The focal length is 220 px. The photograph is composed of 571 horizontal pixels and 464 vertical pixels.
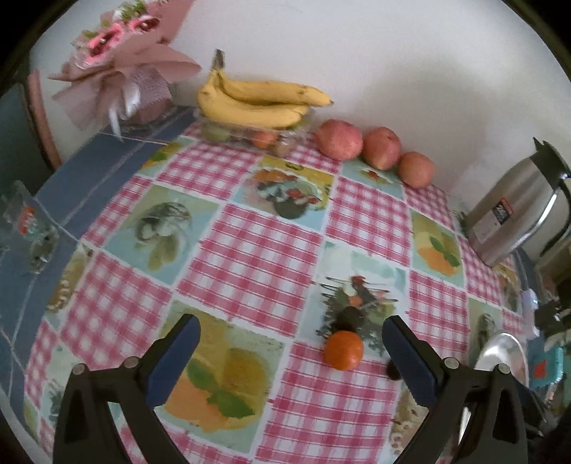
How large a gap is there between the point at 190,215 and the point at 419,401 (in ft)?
0.868

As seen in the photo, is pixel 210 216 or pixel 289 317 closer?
pixel 289 317

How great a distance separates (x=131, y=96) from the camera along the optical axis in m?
0.211

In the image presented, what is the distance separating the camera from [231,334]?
7.12 inches

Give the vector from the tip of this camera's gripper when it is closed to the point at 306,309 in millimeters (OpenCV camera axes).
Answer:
(16, 21, 76)

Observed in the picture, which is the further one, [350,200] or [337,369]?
[350,200]

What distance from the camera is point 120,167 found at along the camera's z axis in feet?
0.859

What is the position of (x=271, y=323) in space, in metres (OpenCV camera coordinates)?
(-0.016, 0.066, 0.193)

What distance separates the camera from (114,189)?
238 mm

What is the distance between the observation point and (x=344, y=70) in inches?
10.71

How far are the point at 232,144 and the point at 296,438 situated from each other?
39.3 centimetres

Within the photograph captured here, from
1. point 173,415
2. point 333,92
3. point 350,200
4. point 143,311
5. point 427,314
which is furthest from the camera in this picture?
point 333,92

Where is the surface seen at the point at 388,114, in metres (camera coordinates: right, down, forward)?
(0.181, -0.251, 0.313)

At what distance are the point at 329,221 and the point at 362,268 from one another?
70mm

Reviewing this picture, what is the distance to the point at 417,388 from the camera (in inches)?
2.55

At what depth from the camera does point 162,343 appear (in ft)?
0.241

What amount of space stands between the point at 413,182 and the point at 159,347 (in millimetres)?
414

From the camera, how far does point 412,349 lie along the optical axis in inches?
2.92

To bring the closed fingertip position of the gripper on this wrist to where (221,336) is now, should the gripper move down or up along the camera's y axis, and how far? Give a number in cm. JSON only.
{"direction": "down", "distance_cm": 4.1}

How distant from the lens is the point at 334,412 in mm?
157

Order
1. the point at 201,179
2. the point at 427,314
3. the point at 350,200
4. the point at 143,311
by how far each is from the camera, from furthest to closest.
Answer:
the point at 350,200 → the point at 201,179 → the point at 427,314 → the point at 143,311

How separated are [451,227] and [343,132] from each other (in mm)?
257

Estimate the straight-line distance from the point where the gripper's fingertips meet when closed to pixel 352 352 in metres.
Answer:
0.078

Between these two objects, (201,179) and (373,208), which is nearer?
(201,179)

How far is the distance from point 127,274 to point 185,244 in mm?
75

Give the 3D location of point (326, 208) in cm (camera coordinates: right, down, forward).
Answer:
(4.7, -5.5, 27.6)

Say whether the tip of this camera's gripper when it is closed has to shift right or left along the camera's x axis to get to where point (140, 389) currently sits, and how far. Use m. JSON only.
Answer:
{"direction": "left", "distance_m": 0.050}
